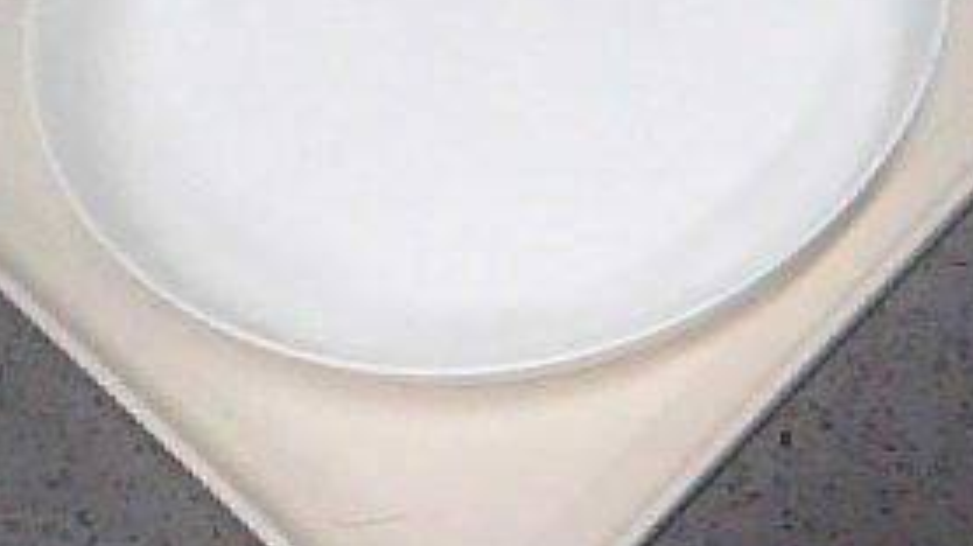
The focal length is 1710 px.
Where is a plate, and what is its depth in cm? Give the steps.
Location: (495, 1)
Endpoints: (33, 8), (946, 8)
Size in pixels = 946 - 33 = 913 px
Physical size: about 18.3 cm
Depth = focal length * physical size / size in pixels = 1710 * 18.3 / 913 = 34.3 cm
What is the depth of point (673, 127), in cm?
33.9
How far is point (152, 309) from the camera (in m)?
0.330
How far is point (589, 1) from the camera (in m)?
0.356
